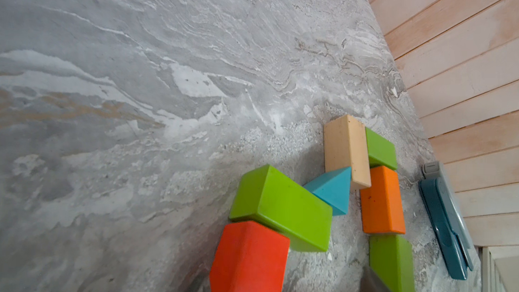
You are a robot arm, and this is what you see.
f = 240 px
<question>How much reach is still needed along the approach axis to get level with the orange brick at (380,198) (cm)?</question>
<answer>Close to 12.4 cm.</answer>
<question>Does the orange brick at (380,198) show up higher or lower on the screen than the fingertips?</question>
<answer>In the frame, the orange brick at (380,198) appears higher than the fingertips.</answer>
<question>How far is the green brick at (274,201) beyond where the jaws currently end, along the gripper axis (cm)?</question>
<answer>4.4 cm from the fingertips.</answer>
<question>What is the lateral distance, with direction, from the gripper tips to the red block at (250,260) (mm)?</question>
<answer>17 mm left, roughly.</answer>
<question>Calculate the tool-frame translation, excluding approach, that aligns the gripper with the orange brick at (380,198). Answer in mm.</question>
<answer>Move the gripper 93 mm right and 63 mm down.</answer>
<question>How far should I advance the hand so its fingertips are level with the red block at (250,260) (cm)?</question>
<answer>1.8 cm in the pointing direction.</answer>
